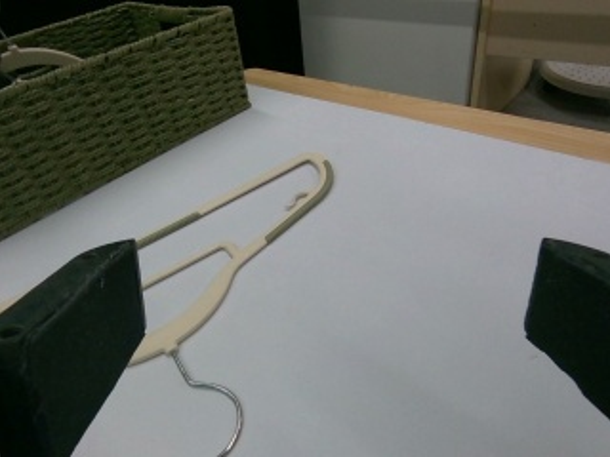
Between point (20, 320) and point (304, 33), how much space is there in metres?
1.877

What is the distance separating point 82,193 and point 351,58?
57.40 inches

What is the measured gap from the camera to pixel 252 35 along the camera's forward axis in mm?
1457

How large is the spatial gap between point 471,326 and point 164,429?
18.4 cm

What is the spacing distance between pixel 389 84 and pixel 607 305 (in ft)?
5.484

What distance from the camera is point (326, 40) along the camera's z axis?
169.1 centimetres

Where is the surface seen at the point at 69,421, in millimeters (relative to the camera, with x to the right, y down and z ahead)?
(-38, 31, 65)

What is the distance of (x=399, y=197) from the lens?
355 millimetres

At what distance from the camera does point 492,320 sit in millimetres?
249

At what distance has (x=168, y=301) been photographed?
295mm

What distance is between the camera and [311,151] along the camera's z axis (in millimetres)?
434

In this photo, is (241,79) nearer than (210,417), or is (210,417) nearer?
(210,417)

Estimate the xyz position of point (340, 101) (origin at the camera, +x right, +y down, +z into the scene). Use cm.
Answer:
(4.7, -17.2, 56.2)

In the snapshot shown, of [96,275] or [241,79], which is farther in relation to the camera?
[241,79]

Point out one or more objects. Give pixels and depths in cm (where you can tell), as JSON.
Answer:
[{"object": "basket", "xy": [65, 122], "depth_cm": 38.6}, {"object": "cream hanger", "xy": [275, 223]}]

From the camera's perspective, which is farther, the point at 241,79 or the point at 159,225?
the point at 241,79

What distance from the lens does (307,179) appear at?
1.296ft

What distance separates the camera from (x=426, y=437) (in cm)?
20.3
